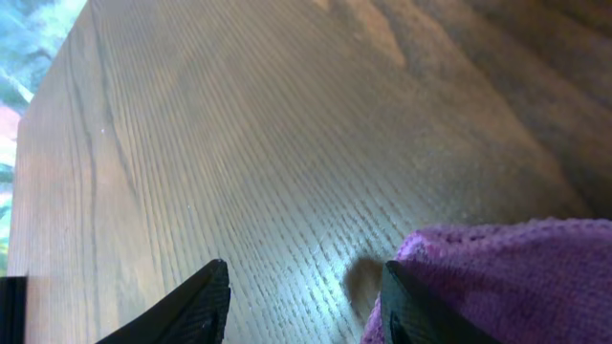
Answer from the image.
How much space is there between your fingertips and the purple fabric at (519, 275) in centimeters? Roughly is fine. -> Around 6 cm to the purple fabric.
